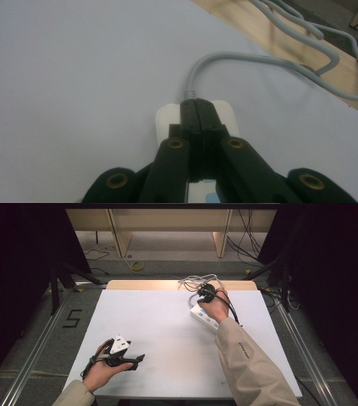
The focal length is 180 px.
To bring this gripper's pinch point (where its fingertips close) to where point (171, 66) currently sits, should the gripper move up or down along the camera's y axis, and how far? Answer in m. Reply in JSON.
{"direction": "up", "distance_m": 0.047}

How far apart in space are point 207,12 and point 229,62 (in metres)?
0.08

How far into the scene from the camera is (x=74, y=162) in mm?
168

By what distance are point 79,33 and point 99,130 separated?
0.12 meters

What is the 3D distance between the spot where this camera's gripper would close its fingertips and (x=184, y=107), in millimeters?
7

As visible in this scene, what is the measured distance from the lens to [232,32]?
0.781ft

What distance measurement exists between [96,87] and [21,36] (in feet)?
0.36

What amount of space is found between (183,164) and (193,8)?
236 mm

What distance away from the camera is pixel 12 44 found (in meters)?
0.20

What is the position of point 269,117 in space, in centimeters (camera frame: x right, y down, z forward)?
(10.0, 1.7, 20.1)

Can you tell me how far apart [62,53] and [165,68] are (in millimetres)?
117

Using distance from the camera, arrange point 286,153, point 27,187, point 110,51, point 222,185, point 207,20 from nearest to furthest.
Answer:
point 222,185 → point 27,187 → point 286,153 → point 110,51 → point 207,20

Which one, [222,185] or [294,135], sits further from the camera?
[294,135]

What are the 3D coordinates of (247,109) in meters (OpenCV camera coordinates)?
(0.075, 0.009, 0.202)

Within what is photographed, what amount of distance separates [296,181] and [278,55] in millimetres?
245

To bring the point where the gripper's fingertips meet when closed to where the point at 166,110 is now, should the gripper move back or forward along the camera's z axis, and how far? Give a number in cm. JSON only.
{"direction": "forward", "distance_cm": 5.1}

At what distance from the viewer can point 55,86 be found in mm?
192

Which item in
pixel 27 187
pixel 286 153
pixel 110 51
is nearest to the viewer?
pixel 27 187

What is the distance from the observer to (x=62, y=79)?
0.20 metres

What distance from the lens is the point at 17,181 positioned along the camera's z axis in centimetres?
15.9

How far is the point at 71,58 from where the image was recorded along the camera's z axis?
20.5 centimetres

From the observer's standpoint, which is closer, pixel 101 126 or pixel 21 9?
pixel 101 126

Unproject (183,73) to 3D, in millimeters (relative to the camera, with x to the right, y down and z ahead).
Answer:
(6, -31, 211)

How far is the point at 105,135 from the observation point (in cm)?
17.9

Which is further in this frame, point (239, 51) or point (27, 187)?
point (239, 51)

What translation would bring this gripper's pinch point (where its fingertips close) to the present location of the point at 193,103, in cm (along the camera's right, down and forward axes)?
(0.1, -0.5, 0.7)

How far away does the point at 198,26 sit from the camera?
0.24 meters
